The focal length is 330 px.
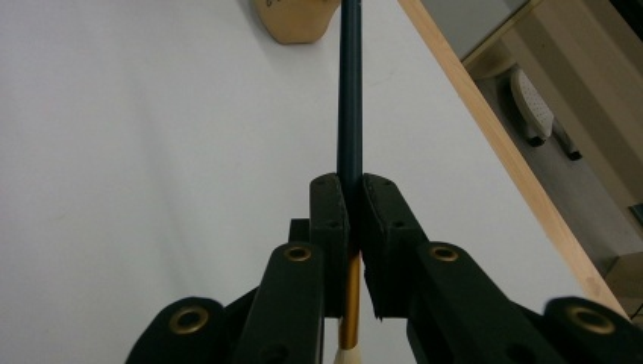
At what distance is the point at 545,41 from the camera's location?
1.21 meters

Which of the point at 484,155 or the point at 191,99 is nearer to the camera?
the point at 191,99

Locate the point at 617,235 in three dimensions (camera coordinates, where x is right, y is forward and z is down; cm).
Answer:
(157.2, 172.3, 28.0)

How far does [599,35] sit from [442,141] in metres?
1.15

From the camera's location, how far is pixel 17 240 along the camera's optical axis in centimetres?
17.1

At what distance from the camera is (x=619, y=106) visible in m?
1.10

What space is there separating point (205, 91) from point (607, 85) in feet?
4.54

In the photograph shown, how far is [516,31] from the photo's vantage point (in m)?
1.27

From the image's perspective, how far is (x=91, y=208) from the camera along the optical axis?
192 mm

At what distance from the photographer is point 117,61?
23.6 cm

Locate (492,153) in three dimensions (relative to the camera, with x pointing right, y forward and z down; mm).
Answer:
(215, 410, -36)

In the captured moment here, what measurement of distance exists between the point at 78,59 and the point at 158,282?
0.536 ft

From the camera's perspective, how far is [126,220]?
0.20 m

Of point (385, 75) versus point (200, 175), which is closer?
point (200, 175)

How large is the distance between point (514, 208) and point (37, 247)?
1.425ft

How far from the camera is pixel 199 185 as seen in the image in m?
0.23

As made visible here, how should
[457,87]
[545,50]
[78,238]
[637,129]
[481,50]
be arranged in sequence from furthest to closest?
[481,50] → [545,50] → [637,129] → [457,87] → [78,238]
